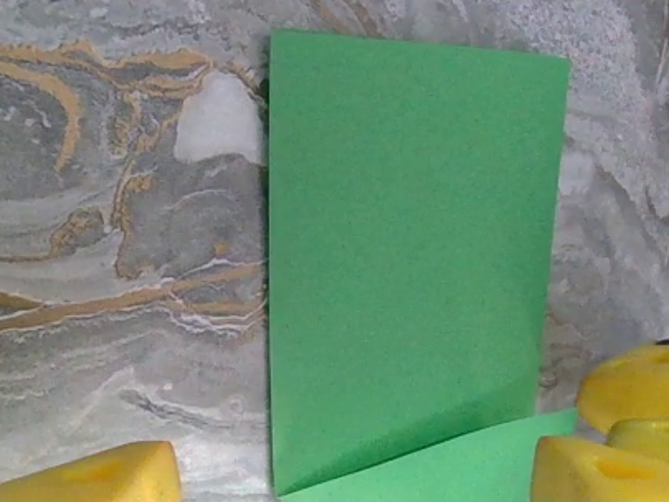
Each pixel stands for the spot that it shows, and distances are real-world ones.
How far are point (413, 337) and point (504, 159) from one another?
0.06m

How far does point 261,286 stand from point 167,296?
0.02m

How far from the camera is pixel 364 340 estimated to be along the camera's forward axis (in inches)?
6.12

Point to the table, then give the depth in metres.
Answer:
(5, 165), 0.101 metres

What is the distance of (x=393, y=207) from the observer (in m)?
0.15

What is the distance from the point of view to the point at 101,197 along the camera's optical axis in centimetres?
11.2

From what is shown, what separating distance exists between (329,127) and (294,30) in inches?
0.83

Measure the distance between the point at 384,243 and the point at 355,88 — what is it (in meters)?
0.04

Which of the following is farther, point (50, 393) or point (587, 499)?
point (50, 393)

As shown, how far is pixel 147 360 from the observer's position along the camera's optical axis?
0.12 metres

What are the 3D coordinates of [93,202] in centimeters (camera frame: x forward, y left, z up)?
(11.1, 4.1, 0.8)

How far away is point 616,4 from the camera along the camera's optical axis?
21.4cm

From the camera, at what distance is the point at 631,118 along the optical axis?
9.14 inches

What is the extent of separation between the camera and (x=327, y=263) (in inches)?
5.69

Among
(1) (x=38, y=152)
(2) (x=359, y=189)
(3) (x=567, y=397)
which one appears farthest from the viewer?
(3) (x=567, y=397)

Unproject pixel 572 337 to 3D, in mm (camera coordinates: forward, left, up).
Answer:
(228, -84, -31)

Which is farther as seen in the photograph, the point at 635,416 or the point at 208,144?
the point at 635,416

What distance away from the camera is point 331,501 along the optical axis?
6.24 inches
